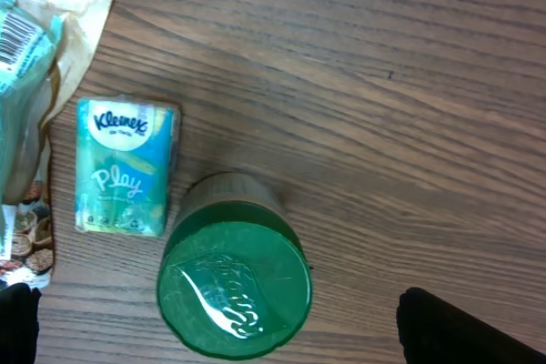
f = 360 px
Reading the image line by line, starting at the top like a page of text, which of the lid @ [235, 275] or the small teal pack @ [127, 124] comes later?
The lid
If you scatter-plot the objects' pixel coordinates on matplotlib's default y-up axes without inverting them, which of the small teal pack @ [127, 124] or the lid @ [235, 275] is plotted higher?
The lid
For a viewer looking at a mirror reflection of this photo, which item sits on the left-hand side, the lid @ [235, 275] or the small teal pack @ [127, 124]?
The lid
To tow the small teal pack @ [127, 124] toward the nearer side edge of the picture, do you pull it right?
No
